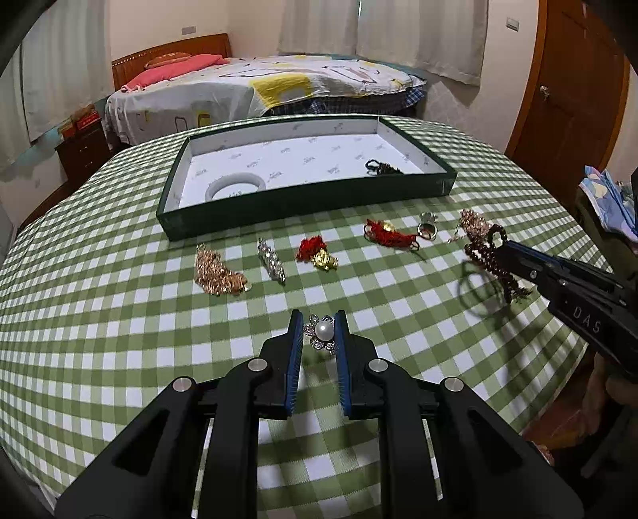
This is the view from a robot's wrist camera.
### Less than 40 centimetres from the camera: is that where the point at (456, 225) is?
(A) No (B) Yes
(B)

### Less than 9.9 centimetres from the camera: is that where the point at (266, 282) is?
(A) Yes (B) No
(B)

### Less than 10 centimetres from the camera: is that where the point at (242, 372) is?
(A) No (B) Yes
(B)

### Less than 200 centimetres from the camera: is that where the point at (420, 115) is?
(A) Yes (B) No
(A)

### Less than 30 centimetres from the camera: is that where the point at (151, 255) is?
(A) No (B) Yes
(B)

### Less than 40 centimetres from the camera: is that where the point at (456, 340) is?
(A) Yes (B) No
(A)

